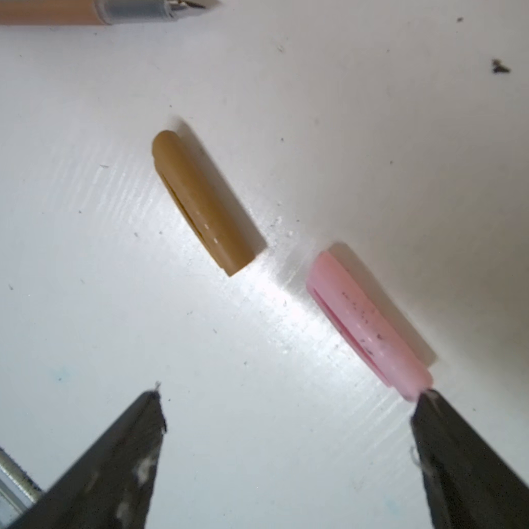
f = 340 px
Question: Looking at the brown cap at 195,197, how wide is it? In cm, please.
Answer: 1.5

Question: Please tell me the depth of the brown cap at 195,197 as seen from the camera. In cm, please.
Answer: 13.2

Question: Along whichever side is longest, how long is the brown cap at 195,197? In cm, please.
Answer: 5.7

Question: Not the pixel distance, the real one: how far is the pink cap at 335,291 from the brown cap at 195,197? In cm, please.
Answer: 6.3

